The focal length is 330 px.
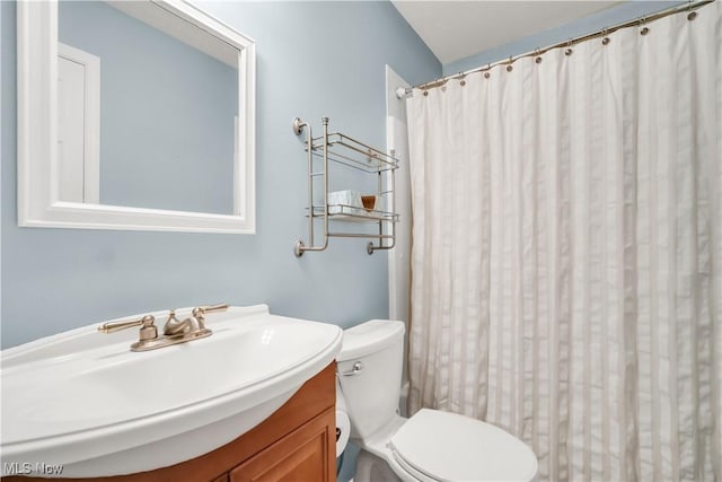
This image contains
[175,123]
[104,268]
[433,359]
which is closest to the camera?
[104,268]

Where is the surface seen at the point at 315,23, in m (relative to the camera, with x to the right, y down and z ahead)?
(-0.18, -0.85, 1.29)

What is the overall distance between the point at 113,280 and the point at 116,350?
0.15 meters

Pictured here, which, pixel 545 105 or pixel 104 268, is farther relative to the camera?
pixel 545 105

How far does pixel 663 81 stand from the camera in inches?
49.1

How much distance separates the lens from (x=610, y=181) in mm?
1332

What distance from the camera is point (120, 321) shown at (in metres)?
0.74

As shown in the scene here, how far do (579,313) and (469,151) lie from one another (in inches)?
34.3

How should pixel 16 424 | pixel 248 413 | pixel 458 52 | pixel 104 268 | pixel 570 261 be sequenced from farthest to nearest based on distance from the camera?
pixel 458 52
pixel 570 261
pixel 104 268
pixel 248 413
pixel 16 424

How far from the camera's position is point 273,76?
3.66 feet

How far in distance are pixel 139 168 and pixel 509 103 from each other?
1.51 meters

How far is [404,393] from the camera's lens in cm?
179

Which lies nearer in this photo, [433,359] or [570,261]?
[570,261]

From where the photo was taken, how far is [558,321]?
142 centimetres

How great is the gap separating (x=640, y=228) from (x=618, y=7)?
1.40 m

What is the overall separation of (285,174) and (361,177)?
0.49m

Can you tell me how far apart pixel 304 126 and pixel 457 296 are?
42.2 inches

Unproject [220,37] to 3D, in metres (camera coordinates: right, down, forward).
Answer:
(-0.40, -0.58, 0.95)

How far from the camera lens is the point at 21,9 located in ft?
2.06

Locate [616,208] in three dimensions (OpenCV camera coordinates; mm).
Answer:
(1015, -130, 1312)

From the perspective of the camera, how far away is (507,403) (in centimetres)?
151

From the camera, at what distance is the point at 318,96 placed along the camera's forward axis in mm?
1298

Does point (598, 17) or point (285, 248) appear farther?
point (598, 17)
